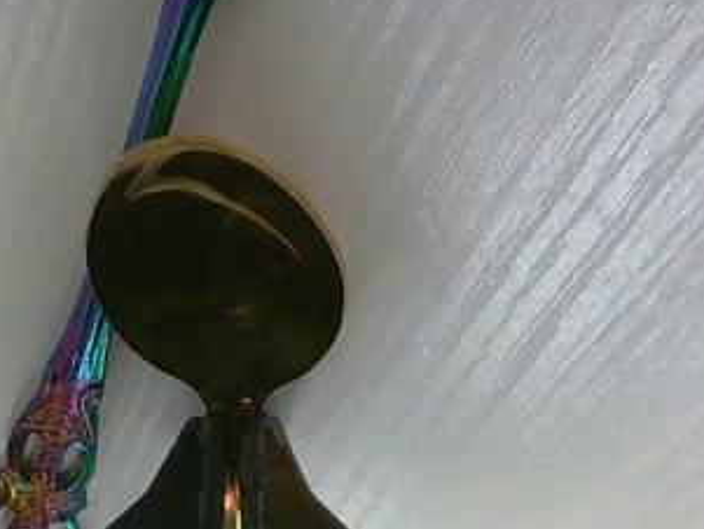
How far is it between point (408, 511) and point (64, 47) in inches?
3.61

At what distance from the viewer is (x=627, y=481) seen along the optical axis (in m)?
0.149

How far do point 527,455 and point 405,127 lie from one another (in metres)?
0.058

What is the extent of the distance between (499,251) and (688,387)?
0.120ft

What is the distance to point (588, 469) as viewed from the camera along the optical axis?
14.7 centimetres

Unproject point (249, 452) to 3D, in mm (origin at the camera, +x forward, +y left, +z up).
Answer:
(124, 14, -26)

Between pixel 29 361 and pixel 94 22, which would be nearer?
pixel 94 22

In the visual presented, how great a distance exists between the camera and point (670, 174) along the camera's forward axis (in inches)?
4.80

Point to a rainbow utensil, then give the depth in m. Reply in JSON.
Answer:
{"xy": [174, 43], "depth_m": 0.113}

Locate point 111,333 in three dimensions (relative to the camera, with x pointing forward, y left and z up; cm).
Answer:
(13.6, 3.7, -1.0)

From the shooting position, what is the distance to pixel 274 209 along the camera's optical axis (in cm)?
12.0

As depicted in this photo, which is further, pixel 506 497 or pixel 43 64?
pixel 506 497

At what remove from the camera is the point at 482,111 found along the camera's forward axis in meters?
0.118

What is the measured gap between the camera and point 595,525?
0.505ft

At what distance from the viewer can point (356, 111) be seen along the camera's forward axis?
0.118 metres

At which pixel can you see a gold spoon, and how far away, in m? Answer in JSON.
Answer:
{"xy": [214, 275], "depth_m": 0.123}

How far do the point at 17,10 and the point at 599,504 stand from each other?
4.52 inches

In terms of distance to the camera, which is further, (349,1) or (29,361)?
(29,361)

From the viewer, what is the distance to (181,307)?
0.125 meters
